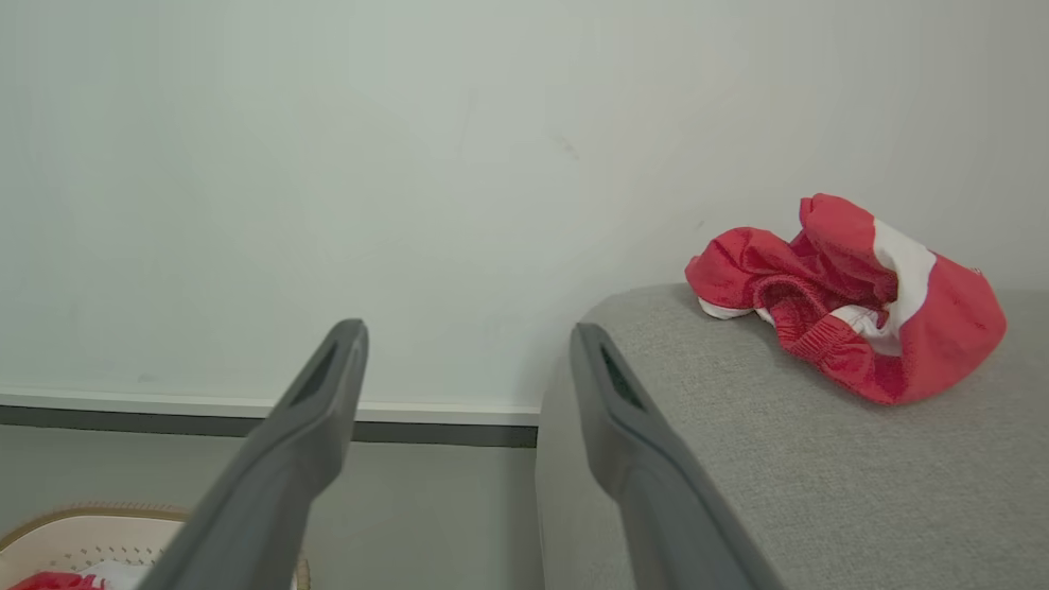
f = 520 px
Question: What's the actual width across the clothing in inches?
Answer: Approx. 3.7 inches.

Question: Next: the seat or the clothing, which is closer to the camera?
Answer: The seat.

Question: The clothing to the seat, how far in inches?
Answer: Approx. 4.7 inches.

